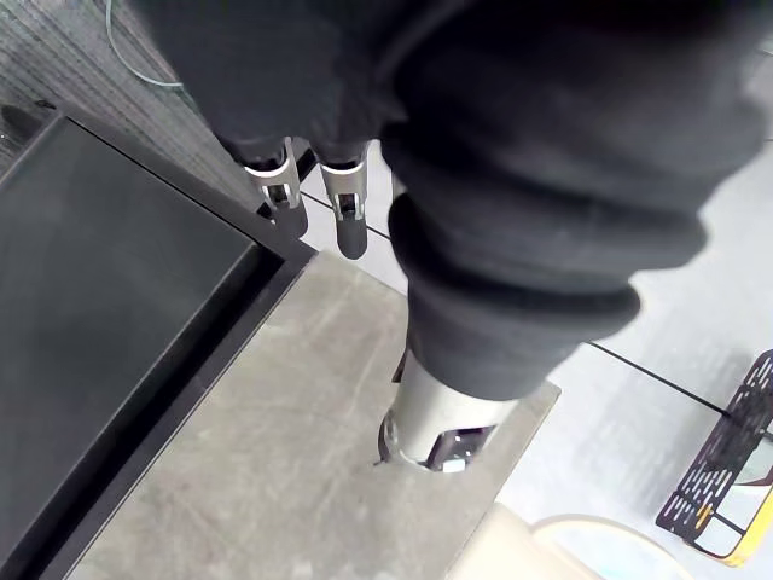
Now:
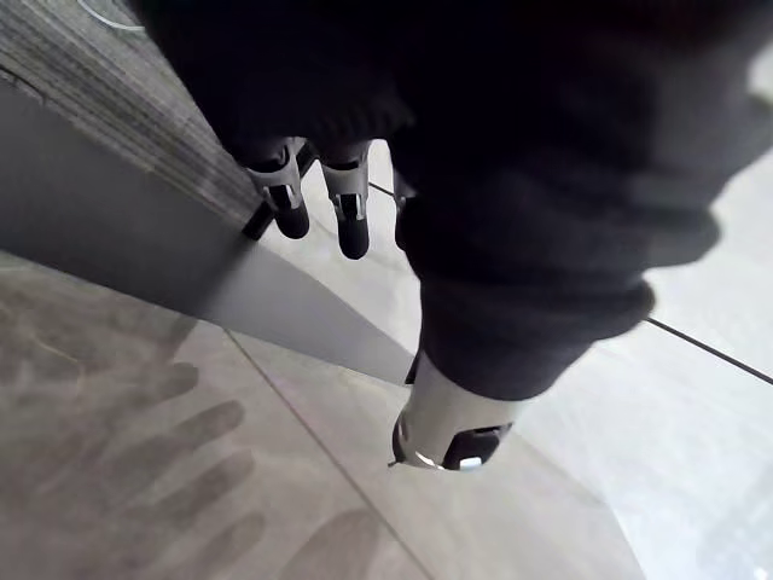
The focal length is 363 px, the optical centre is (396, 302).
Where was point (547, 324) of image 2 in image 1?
on the gripper
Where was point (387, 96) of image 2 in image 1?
on the gripper
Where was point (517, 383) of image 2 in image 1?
on the gripper
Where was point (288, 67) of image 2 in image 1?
on the gripper
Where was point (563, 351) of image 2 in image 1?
on the gripper
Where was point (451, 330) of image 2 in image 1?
on the gripper
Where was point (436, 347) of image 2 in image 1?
on the gripper
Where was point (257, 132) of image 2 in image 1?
on the gripper
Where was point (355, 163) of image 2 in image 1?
on the gripper
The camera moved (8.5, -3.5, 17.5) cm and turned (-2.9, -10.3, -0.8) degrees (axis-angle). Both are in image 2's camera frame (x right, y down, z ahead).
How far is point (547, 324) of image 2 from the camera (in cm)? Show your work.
Same point in image 1: it moves with the camera, so can't triangulate
Depth ≈ 6.3 cm
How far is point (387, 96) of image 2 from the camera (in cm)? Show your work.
Same point in image 1: it moves with the camera, so can't triangulate
Depth ≈ 6.2 cm
